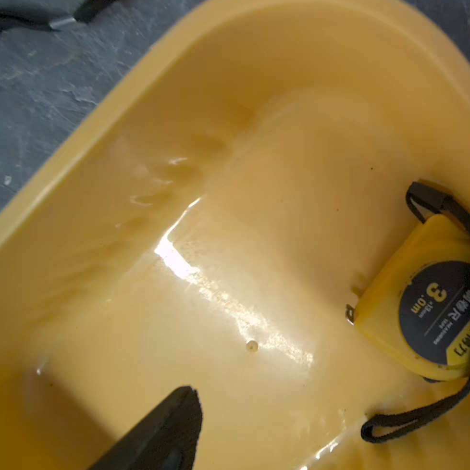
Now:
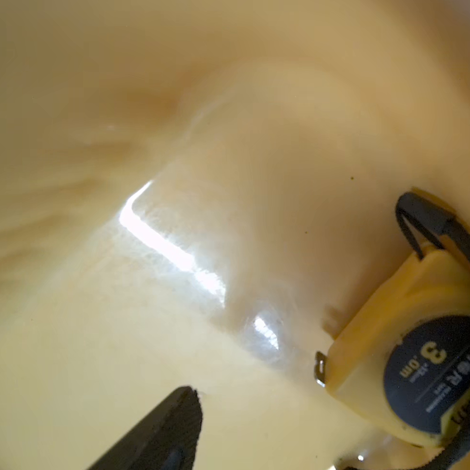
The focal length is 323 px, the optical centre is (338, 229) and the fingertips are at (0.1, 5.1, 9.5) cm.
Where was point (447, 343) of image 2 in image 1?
[447, 284]
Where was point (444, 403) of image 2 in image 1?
[447, 336]
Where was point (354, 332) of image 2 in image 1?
[374, 284]
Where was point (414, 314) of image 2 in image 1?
[419, 260]
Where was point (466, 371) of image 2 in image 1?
[463, 308]
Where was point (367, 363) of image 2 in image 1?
[385, 301]
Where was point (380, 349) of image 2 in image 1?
[394, 289]
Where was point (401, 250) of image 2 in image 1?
[411, 223]
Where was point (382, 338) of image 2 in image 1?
[396, 280]
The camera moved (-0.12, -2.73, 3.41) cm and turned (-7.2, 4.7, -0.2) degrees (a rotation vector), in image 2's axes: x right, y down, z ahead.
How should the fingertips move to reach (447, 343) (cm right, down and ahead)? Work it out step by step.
In image 1: (447, 284)
Lens distortion: small
Without the rotation = (447, 284) rotated by (7.2, -4.7, 0.2) degrees = (417, 242)
Disparity in y = 242 - 343 = -101 px
Pixels from centre = 242 - 229 = 13 px
Depth = (focal length * move down - pixels from centre * move ahead) / disparity = (323 * (-2.73) - 13 * 3.41) / (-101) = (-881.79 - 44.33) / (-101) = -926.12 / (-101) = 9.2 cm
Right of the camera: about 3.1 cm
Down from the camera: about 3.0 cm
Offset = (right, down, depth) - fingertips = (3.1, 3.0, 9.2) - (0.1, 5.1, 9.5) = (3.0, -2.1, -0.3) cm
Between the fingers? no
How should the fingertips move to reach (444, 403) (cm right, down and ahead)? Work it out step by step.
In image 1: (447, 336)
Lens distortion: small
Without the rotation = (447, 336) rotated by (7.2, -4.7, 0.2) degrees = (415, 291)
Disparity in y = 291 - 403 = -112 px
Pixels from centre = 291 - 229 = 62 px
Depth = (focal length * move down - pixels from centre * move ahead) / disparity = (323 * (-2.73) - 62 * 3.41) / (-112) = (-881.79 - 211.42) / (-112) = -1093.21 / (-112) = 9.8 cm
Right of the camera: about 3.2 cm
Down from the camera: about 4.9 cm
Offset = (right, down, depth) - fingertips = (3.2, 4.9, 9.8) - (0.1, 5.1, 9.5) = (3.1, -0.2, 0.3) cm
Between the fingers? maybe
